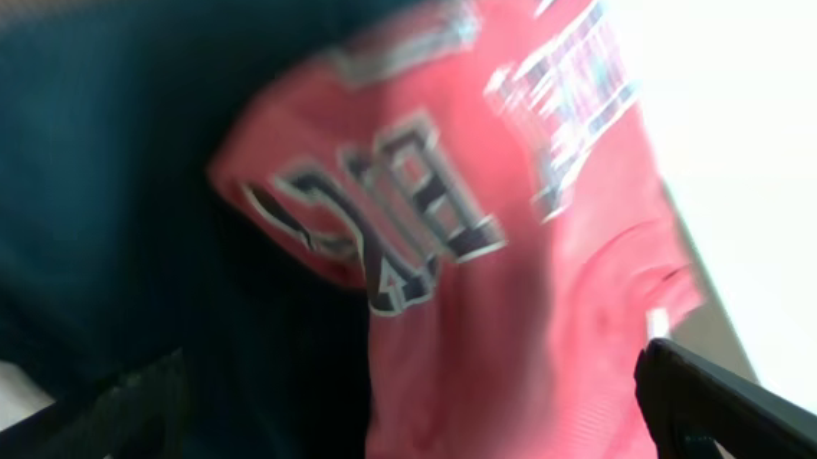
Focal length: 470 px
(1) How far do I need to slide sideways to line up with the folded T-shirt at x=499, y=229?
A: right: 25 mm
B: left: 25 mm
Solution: A
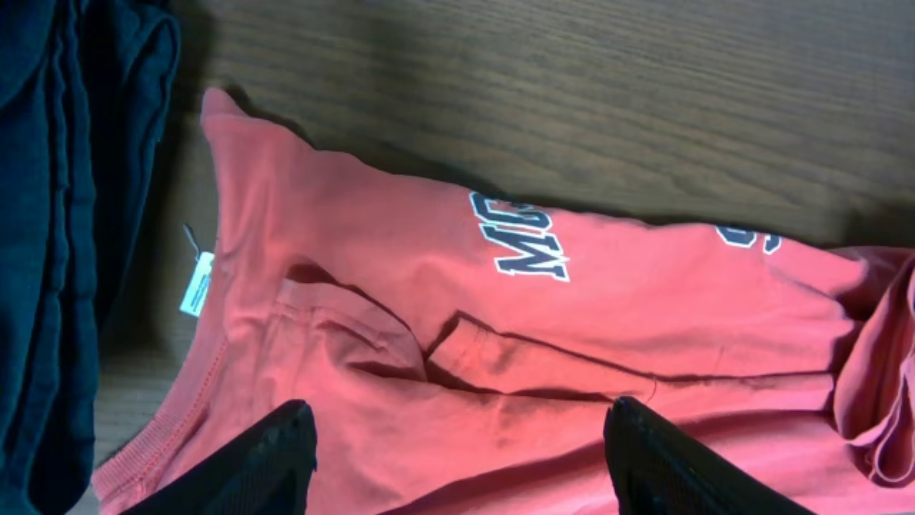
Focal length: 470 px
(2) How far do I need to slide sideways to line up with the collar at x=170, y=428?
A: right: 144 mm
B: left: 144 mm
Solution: B
